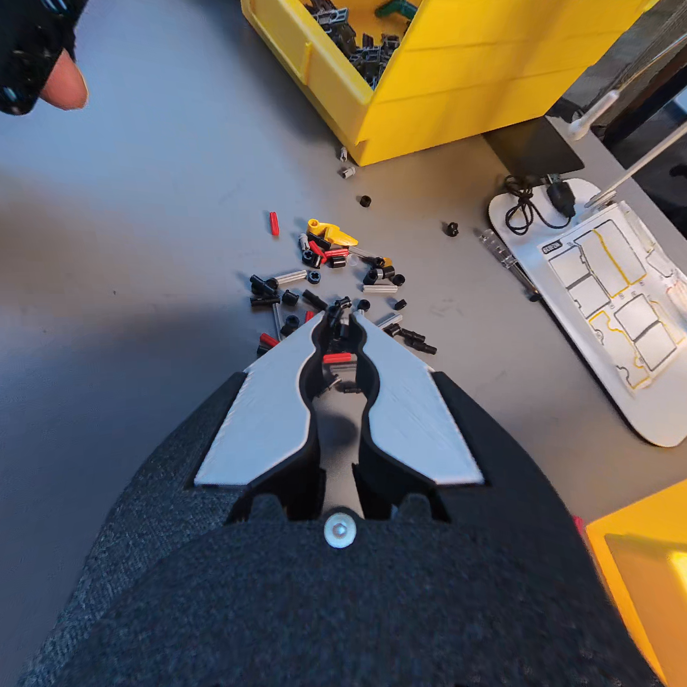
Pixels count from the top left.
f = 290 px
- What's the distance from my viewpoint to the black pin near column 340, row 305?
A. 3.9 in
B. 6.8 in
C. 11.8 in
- B
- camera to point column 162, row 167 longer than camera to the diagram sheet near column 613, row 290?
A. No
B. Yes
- A
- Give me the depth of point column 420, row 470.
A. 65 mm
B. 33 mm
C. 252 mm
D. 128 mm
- A
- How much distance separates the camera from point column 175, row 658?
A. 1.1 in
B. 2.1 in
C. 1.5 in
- C
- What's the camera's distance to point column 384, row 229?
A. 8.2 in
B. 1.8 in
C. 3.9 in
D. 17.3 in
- A
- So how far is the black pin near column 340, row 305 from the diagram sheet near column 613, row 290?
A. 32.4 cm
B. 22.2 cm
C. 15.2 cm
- B
